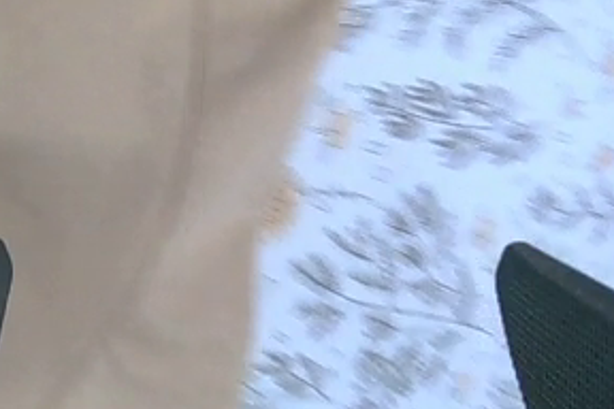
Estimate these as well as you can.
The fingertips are 5 inches off the bed.
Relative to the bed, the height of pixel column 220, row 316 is 0 inches.
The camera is 10 inches above the bed.
